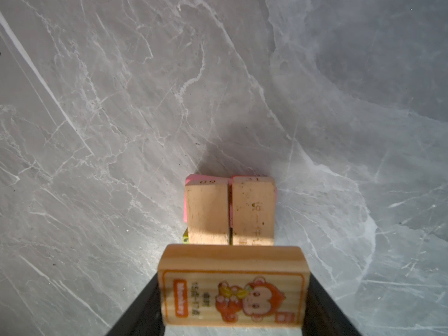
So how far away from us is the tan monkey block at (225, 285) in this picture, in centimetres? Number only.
7.8
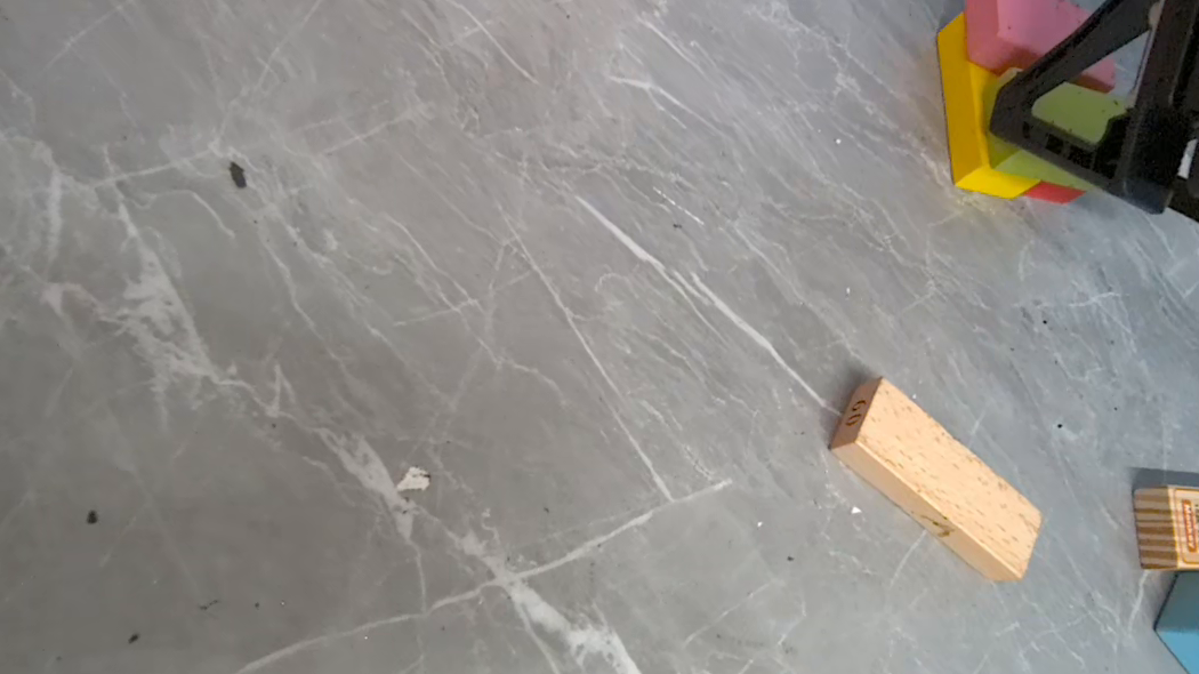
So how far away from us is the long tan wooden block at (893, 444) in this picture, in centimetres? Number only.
24.1
